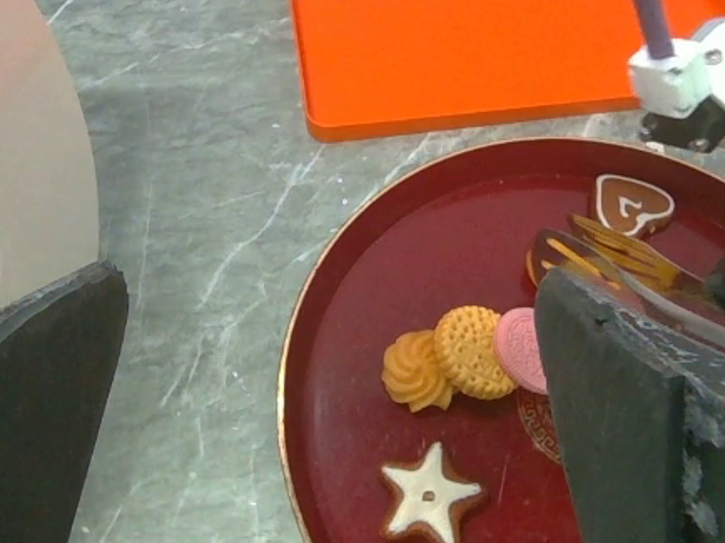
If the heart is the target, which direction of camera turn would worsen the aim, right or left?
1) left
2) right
1

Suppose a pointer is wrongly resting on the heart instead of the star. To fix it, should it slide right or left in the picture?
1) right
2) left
2

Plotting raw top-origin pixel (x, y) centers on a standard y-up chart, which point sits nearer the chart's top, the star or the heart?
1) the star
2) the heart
1

